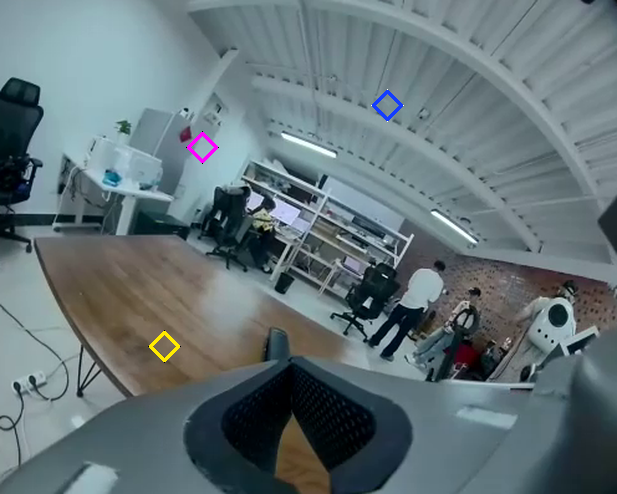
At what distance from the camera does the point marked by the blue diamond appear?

About 1.89 meters

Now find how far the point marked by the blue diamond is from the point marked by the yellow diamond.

About 2.76 meters

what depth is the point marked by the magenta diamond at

About 2.21 meters

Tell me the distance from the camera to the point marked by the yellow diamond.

About 0.25 meters

